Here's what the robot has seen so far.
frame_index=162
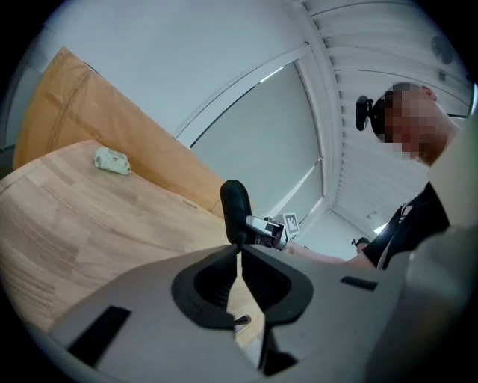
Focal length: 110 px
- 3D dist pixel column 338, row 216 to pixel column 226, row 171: 4211 millimetres.
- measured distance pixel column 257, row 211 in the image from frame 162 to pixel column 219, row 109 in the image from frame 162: 1421 millimetres.
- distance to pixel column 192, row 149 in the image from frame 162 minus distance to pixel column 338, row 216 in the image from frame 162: -2296 millimetres.
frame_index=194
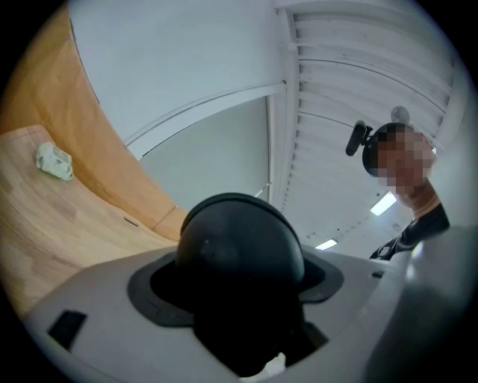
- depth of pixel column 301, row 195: 2499 millimetres.
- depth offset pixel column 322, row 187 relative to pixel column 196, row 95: 1358 millimetres.
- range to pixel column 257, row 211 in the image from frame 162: 1686 millimetres.
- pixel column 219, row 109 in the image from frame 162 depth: 618 millimetres.
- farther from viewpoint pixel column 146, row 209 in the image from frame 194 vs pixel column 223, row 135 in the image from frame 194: Pixel column 223, row 135 in the image from frame 194.
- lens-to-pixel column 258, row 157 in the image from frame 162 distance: 1168 millimetres.
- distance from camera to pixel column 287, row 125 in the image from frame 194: 1419 millimetres.
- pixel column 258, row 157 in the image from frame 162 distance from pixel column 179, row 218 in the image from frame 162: 959 millimetres.
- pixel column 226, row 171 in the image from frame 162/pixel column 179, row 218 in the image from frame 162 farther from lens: Pixel column 226, row 171 in the image from frame 162.
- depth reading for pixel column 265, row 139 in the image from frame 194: 1632 millimetres.
